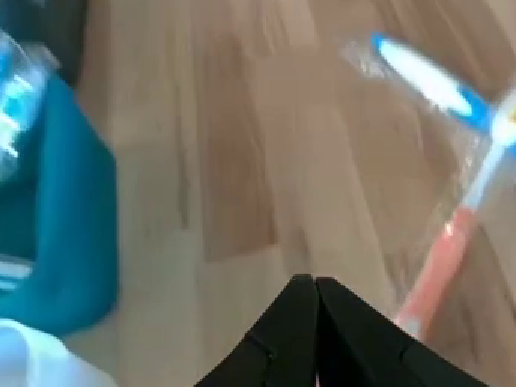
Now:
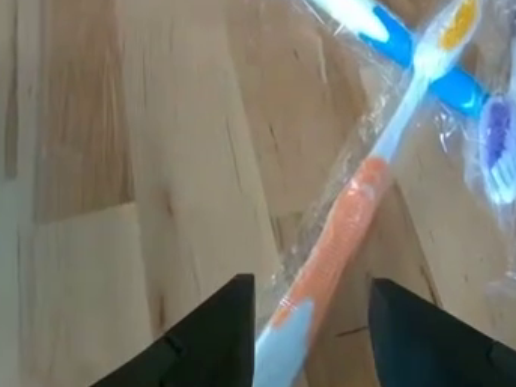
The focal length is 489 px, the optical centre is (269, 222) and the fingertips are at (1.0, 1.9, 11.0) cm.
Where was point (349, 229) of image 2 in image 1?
[445, 263]
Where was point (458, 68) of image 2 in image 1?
out of view
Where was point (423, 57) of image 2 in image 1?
[499, 129]
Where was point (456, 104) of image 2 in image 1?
out of view
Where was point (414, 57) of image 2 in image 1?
[492, 130]
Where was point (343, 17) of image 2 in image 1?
[434, 97]
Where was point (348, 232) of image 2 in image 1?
[444, 265]
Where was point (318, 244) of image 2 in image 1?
[421, 275]
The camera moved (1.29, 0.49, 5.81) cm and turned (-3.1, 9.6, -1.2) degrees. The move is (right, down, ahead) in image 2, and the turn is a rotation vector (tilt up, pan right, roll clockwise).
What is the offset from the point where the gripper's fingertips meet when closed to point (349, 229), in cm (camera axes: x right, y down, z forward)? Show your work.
In image 1: (445, 263)
Lens distortion: small
With the camera's turn undone = (445, 263) rotated by (3.1, -9.6, 1.2) degrees = (356, 238)
Disparity in y = 238 − 229 = 9 px, too small to triangulate
Estimated depth ≈ 15.0 cm
Right of the camera = (x − centre x) × depth / focal length = (349 − 269) × 15.0 / 489 = 2.5 cm
Down from the camera = (y − centre y) × depth / focal length = (229 − 222) × 15.0 / 489 = 0.2 cm
From the fingertips = (right, down, depth) − fingertips = (2.5, 0.2, 15.0) − (1.0, 1.9, 11.0) = (1.5, -1.7, 4.0) cm
Between the fingers? no
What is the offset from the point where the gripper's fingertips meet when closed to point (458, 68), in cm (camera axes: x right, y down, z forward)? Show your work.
In image 1: out of view, so can't triangulate
Estimated depth ≈ 16.0 cm
Right of the camera = (x − centre x) × depth / focal length = (458 − 269) × 16.0 / 489 = 6.2 cm
Down from the camera = (y − centre y) × depth / focal length = (68 − 222) × 16.0 / 489 = -5.0 cm
From the fingertips = (right, down, depth) − fingertips = (6.2, -5.0, 16.0) − (1.0, 1.9, 11.0) = (5.2, -6.9, 5.0) cm
Between the fingers? no
